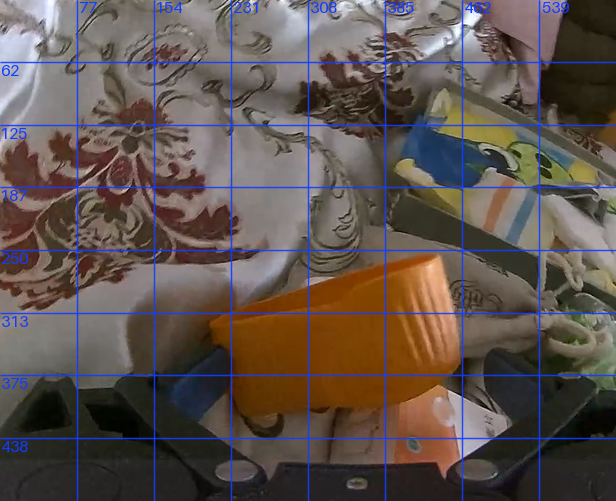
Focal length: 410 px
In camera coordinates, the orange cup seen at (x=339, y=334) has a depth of 5.1 inches.
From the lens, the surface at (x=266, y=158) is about 11.4 inches away.
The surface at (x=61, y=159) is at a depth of 7.8 inches.
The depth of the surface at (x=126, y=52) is 11.0 inches.
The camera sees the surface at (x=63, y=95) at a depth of 8.8 inches.
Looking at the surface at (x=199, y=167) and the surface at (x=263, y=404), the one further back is the surface at (x=199, y=167).
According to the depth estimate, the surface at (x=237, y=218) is 9.5 inches from the camera.
